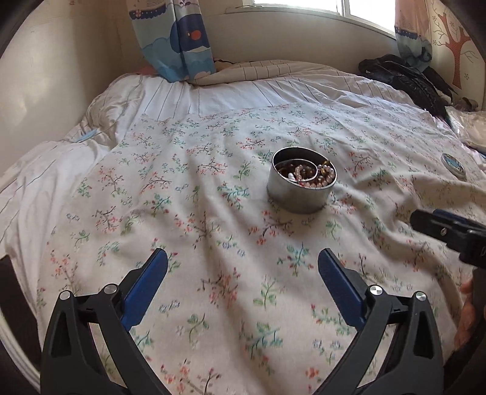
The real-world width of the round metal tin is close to 9 cm.
